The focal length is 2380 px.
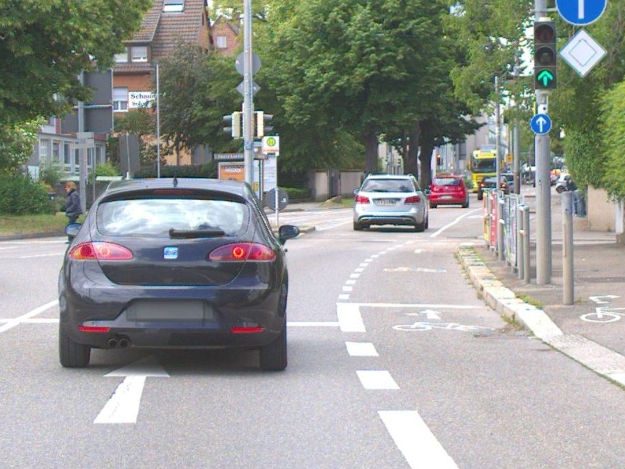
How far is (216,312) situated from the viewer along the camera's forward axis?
55.2 feet

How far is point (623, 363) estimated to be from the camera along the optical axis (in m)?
19.1

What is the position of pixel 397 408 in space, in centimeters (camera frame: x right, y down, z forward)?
(55, 112, 1542)

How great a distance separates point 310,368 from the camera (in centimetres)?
1841

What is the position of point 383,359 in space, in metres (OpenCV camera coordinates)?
(0.58, 1.02, 19.54)

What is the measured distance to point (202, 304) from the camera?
16839mm

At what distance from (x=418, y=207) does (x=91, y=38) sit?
11527mm

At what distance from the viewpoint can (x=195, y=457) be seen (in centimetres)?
1280

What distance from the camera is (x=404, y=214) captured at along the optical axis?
60.6 meters

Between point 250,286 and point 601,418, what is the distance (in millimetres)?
3119

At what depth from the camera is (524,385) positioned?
1717 centimetres

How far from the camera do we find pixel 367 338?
21.9 metres

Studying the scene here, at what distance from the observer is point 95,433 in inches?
549

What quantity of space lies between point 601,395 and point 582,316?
7082mm

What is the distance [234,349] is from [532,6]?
26.6 metres

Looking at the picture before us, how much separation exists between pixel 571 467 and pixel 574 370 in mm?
6254

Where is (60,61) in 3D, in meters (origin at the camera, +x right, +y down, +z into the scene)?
(-7.08, -4.84, 66.58)
